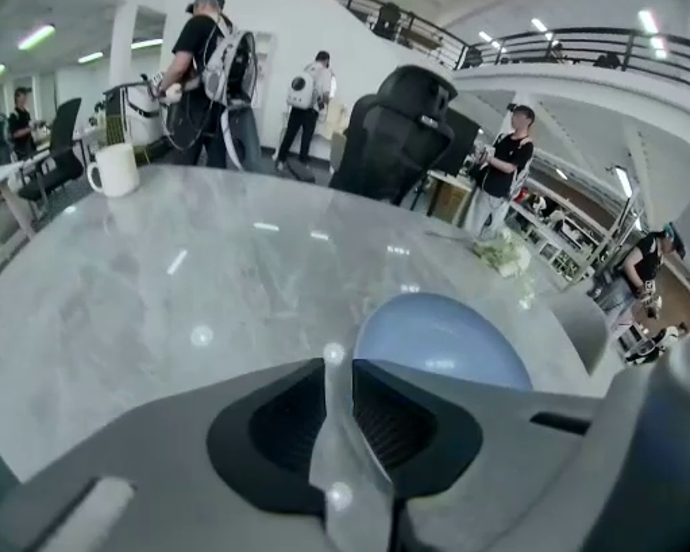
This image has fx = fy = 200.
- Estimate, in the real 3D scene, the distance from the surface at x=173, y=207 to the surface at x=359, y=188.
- Roughly 629 millimetres.
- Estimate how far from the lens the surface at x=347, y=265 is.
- Roughly 322 millimetres.
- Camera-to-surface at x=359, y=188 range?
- I'd say 749 millimetres.
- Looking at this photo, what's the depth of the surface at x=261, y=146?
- I'd estimate 2777 millimetres.
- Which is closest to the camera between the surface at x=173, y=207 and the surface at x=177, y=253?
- That's the surface at x=177, y=253.
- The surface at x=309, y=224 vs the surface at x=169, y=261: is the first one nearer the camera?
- no
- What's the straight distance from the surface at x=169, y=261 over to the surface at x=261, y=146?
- Around 3478 millimetres.
